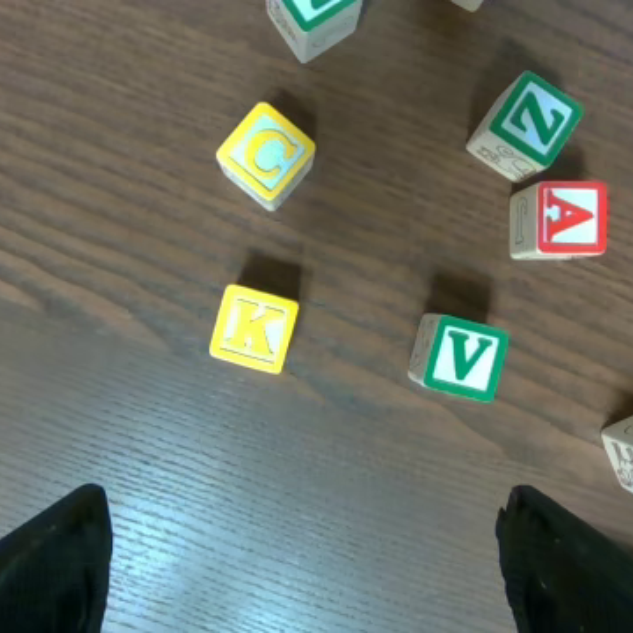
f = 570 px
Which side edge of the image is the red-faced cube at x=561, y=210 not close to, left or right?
left
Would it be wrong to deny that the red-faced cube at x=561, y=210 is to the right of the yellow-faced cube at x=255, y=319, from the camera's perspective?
yes
